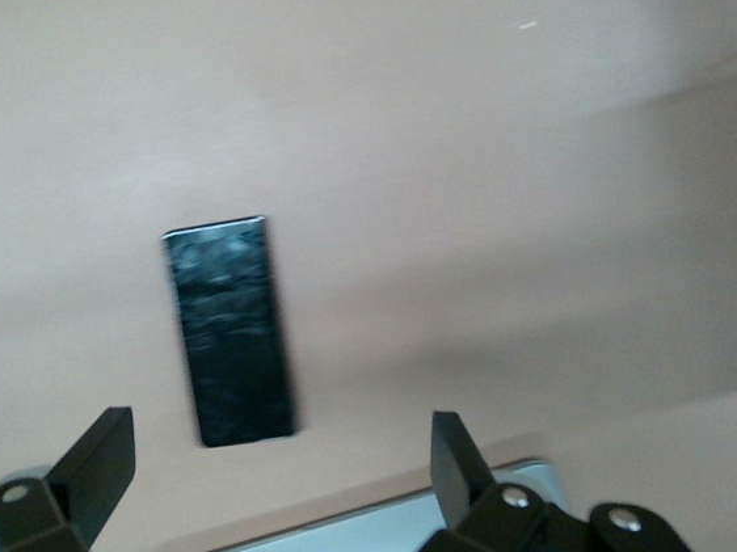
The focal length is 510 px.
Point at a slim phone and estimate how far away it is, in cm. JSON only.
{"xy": [219, 264], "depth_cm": 36.1}
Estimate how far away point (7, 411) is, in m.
0.374
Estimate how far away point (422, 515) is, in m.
0.359
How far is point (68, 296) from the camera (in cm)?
36.8
